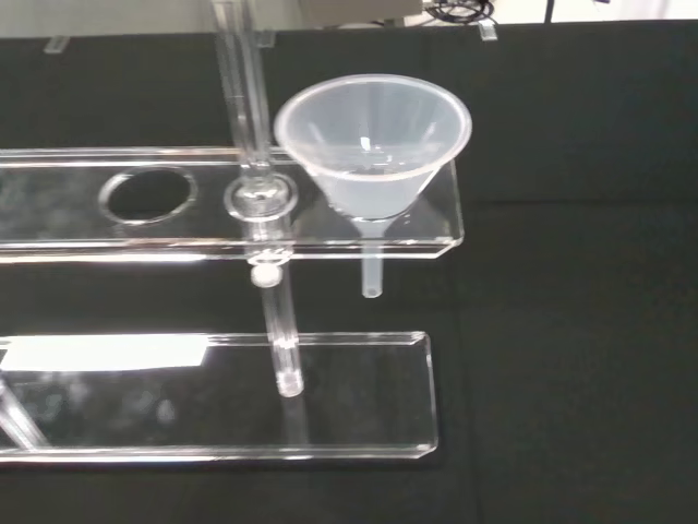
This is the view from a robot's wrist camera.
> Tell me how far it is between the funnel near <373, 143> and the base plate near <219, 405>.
approx. 223 millimeters
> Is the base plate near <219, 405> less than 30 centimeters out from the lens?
no
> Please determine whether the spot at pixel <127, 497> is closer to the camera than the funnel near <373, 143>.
no
